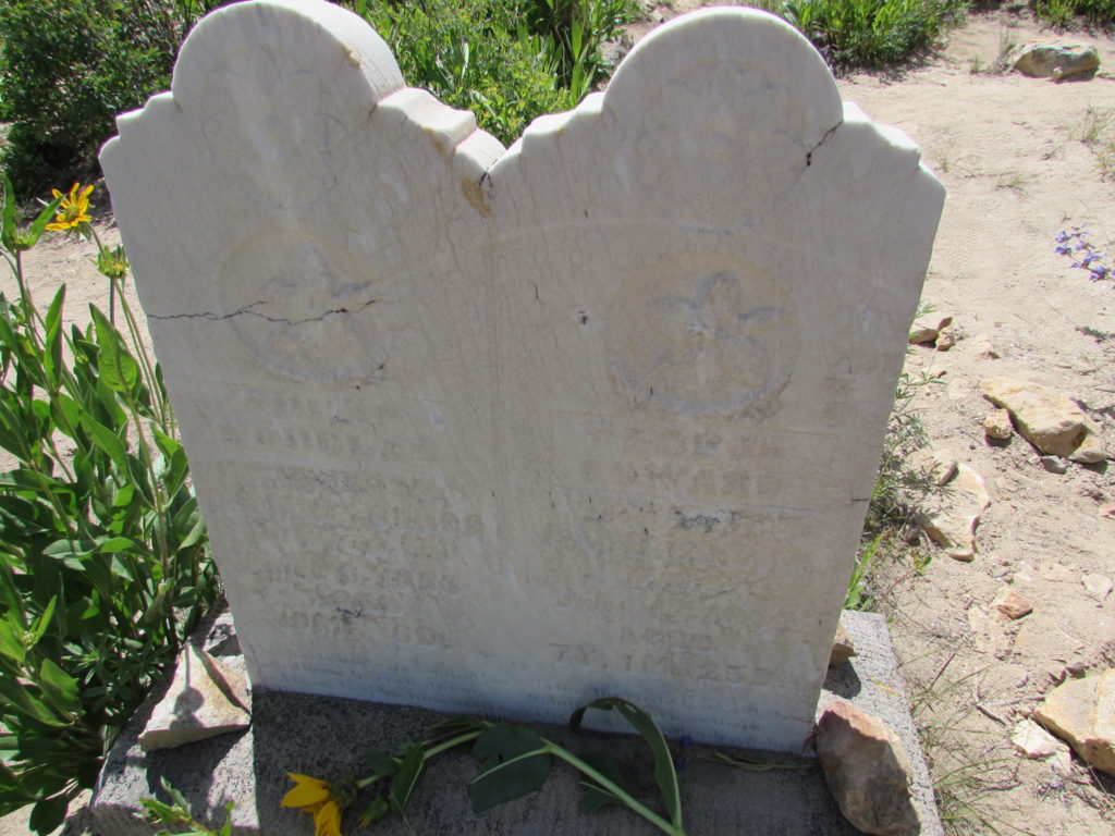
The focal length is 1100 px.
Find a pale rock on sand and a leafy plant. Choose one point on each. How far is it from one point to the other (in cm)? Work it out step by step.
Pale rock on sand: pixel (1046, 418), depth ≈ 130.6 cm
Leafy plant: pixel (897, 458), depth ≈ 128.0 cm
Gap across the image ≈ 19.0 cm
Depth gap = 130.6 − 128.0 = 2.6 cm
Total distance = √(gap across the image² + depth gap²) = √(19.0² + 2.6²) = 19.2 cm
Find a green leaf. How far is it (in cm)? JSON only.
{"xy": [53, 339], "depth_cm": 90.5}
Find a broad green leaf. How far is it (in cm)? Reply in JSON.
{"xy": [651, 740], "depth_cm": 83.6}
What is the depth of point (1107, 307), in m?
1.547
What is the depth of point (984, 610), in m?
1.122
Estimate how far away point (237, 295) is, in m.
0.779
